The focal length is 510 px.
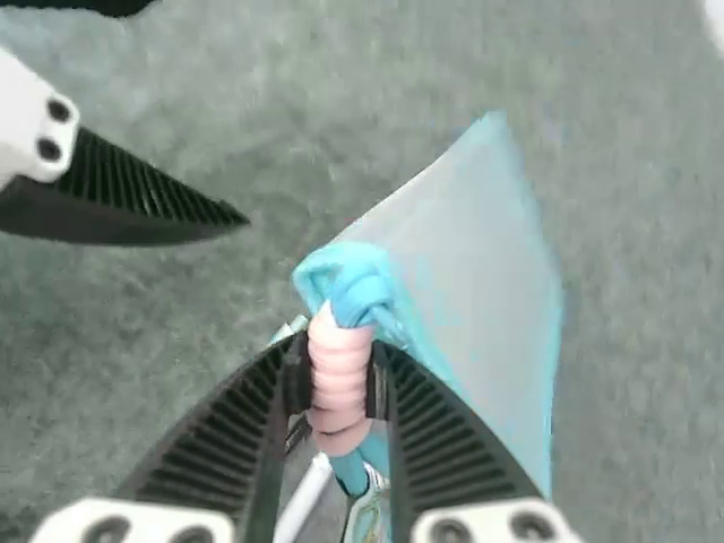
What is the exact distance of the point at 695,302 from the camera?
0.38 m

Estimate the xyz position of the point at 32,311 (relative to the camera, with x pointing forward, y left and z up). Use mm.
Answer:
(277, 174, -24)

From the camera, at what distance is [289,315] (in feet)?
1.01

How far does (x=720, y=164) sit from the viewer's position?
1.272 feet

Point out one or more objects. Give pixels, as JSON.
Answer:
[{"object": "pouch", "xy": [476, 272]}]

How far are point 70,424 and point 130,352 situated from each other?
0.156ft

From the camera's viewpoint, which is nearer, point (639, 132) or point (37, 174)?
point (37, 174)

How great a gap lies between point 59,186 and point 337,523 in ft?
0.83

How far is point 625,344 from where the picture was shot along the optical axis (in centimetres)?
35.9

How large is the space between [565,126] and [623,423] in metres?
0.21

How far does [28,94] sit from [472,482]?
0.430 feet

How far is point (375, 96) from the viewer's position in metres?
0.34

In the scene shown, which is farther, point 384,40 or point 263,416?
point 384,40

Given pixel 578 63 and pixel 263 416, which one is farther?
pixel 578 63

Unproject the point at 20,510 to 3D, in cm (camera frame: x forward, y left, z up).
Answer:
(26.9, 17.6, -12.8)

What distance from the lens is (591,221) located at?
0.36 m

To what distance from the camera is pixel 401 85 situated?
34.3cm

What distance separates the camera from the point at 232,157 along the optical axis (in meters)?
0.31
